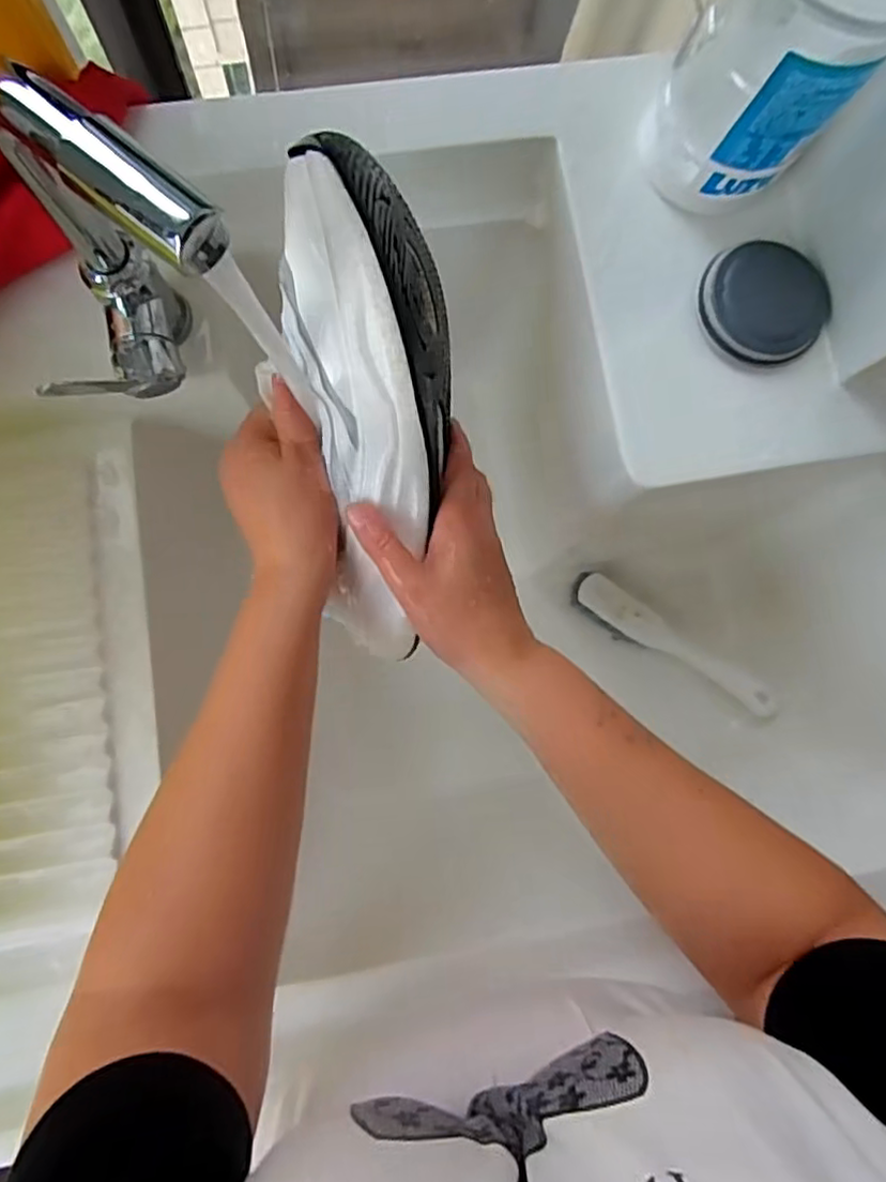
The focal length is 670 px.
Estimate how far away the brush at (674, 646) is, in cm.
64.0
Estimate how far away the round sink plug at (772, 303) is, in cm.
43.2
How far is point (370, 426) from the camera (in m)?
0.33
